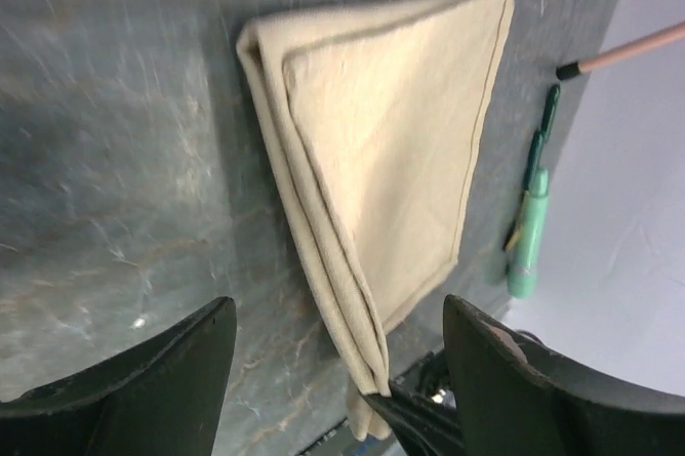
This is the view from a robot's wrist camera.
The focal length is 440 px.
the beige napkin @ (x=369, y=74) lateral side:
Right
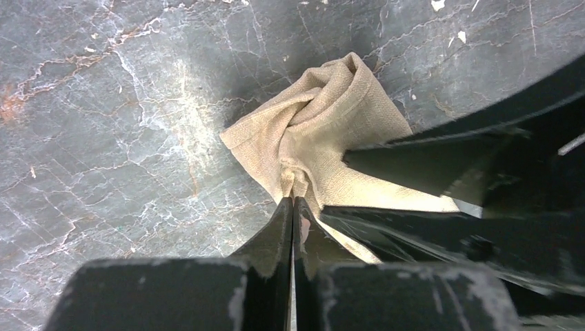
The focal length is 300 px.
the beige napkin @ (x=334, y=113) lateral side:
Right
